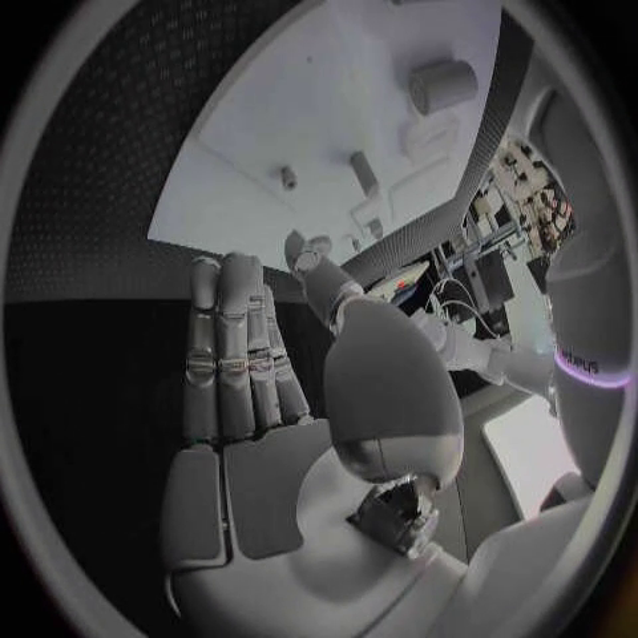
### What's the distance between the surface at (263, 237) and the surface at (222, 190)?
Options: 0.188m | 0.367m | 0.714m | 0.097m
0.097m

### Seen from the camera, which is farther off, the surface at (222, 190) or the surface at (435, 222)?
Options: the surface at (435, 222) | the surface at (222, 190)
the surface at (435, 222)

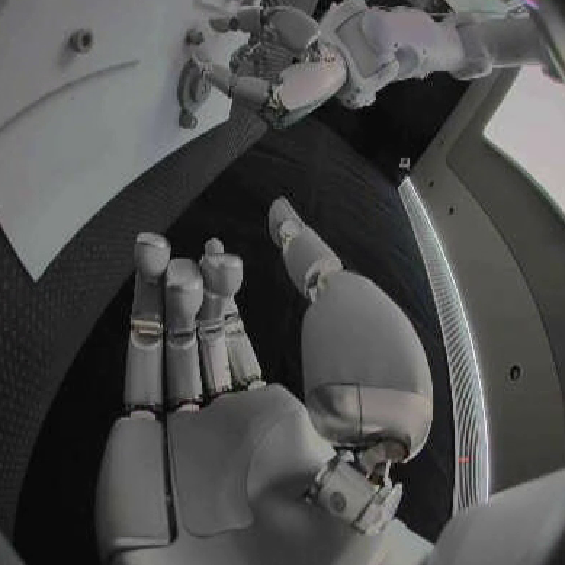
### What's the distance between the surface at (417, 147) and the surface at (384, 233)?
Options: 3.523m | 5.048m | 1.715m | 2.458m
1.715m

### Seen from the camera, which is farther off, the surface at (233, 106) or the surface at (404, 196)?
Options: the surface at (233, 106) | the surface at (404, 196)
the surface at (404, 196)

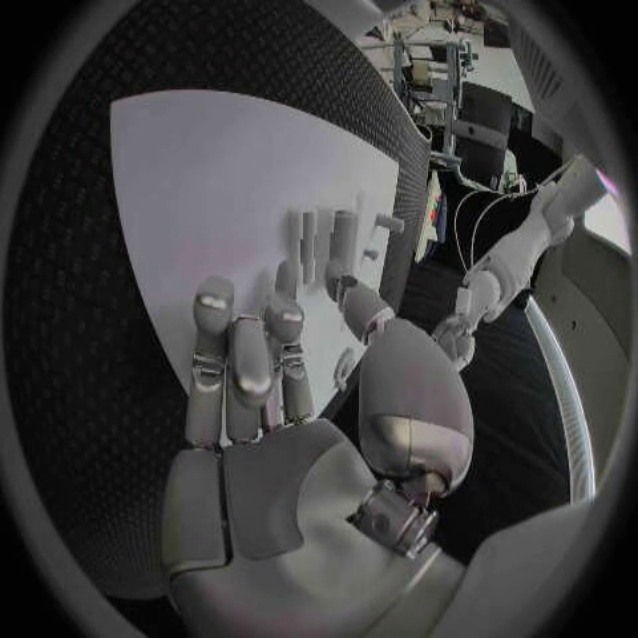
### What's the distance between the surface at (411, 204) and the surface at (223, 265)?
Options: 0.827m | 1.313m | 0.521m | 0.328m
0.521m

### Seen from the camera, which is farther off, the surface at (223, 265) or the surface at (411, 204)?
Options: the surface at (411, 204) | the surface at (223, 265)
the surface at (411, 204)

